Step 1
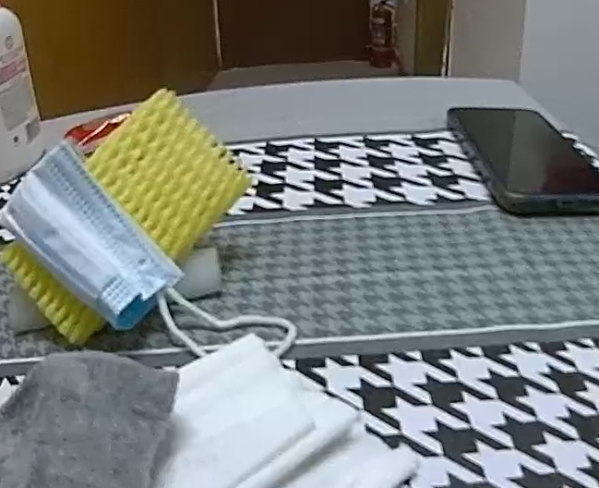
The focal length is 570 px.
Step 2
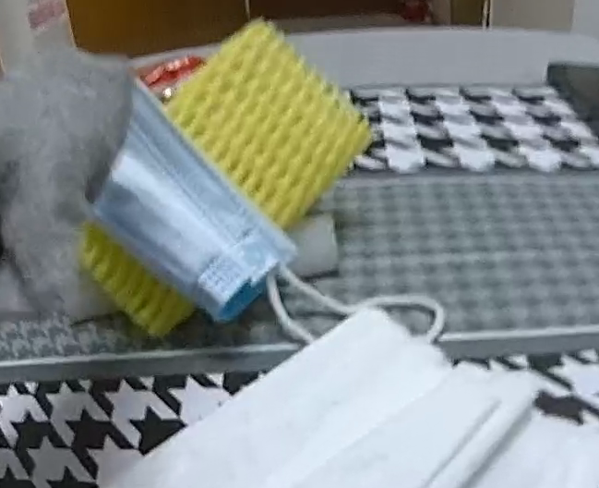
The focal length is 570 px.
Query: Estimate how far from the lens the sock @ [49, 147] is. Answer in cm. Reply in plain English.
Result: The sock @ [49, 147] appears at a camera distance of 11.2 cm.
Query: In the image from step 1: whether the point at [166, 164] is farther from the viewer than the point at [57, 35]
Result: No
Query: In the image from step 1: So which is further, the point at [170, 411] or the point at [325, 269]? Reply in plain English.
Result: Of the point at [170, 411] and the point at [325, 269], the more remote from the camera is the point at [325, 269].
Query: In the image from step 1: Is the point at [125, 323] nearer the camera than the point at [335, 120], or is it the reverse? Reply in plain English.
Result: Looking at the point at [125, 323] and the point at [335, 120], the camera sits closer to the point at [125, 323].
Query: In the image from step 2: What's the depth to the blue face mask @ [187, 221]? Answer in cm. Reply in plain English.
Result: The blue face mask @ [187, 221] appears at a camera distance of 18.1 cm.
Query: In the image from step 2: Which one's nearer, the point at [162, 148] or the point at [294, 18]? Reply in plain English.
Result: Between the point at [162, 148] and the point at [294, 18], the one that comes first in depth is the point at [162, 148].
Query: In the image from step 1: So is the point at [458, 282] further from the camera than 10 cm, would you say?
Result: Yes
